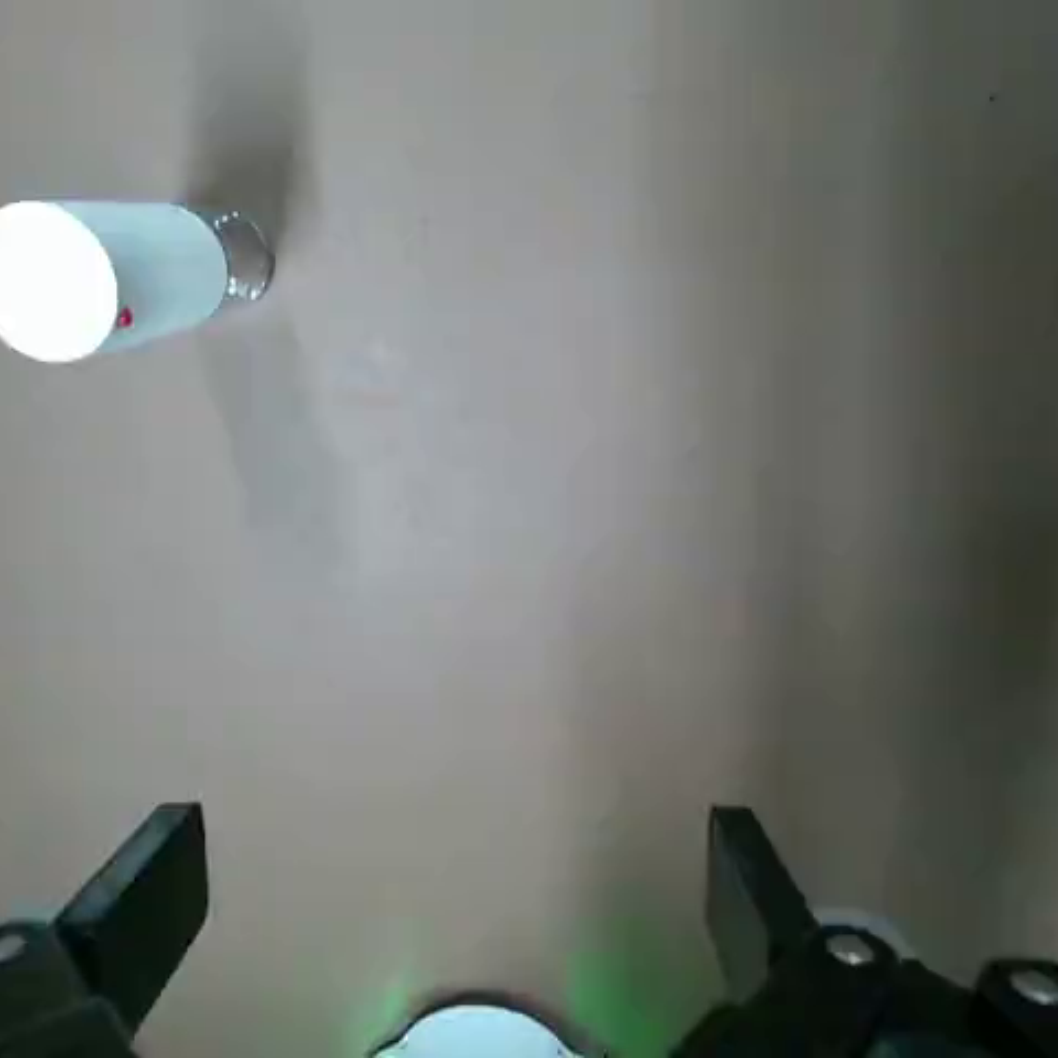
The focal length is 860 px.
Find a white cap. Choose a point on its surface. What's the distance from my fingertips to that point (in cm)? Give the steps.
Where the fingertips would meet: pixel (463, 818), depth ≈ 15.6 cm
White cap: pixel (42, 270), depth ≈ 32.4 cm
Forward = object depth - fingertip depth = 32.4 - 15.6 = 16.8 cm
Right of the fingertips ≈ -17.0 cm
Down from the fingertips ≈ -15.4 cm
Total distance = √(forward² + right² + down²) = √(16.8² + (-17.0)² + (-15.4)²) = 28.4 cm
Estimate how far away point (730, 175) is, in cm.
45.7
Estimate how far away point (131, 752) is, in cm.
62.0
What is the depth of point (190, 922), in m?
0.135
